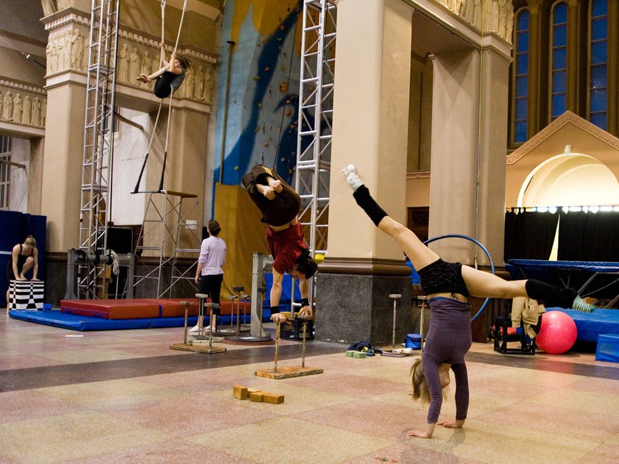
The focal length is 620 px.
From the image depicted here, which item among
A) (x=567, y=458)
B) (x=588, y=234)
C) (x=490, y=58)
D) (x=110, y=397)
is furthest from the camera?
(x=588, y=234)

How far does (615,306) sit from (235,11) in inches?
579

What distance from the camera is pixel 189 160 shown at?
63.5 feet

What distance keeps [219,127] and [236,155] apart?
1.31 metres

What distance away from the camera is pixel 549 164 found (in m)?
23.8

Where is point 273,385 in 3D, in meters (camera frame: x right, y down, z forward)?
(-0.40, 1.70, 6.83)

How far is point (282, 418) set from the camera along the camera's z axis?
532 centimetres

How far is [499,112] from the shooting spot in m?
13.3

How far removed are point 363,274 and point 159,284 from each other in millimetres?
9163

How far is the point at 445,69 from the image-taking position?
13.2m

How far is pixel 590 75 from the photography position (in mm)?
24348

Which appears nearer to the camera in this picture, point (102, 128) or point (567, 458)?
point (567, 458)

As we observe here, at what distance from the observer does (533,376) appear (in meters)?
8.20

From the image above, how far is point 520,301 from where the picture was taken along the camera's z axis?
10.7m

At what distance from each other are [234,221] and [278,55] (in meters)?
5.86

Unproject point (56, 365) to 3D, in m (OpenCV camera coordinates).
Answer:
(-3.12, 1.65, 7.60)

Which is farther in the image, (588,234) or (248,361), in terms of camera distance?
(588,234)

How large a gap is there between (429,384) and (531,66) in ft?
77.2

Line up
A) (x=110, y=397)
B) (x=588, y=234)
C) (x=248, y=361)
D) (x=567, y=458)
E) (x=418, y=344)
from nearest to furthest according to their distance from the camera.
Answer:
(x=567, y=458) < (x=110, y=397) < (x=248, y=361) < (x=418, y=344) < (x=588, y=234)

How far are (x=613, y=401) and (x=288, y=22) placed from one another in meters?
15.7

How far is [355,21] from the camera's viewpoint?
1072 centimetres

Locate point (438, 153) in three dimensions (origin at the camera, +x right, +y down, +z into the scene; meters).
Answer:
(2.75, -1.68, 13.24)

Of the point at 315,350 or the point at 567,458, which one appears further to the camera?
the point at 315,350
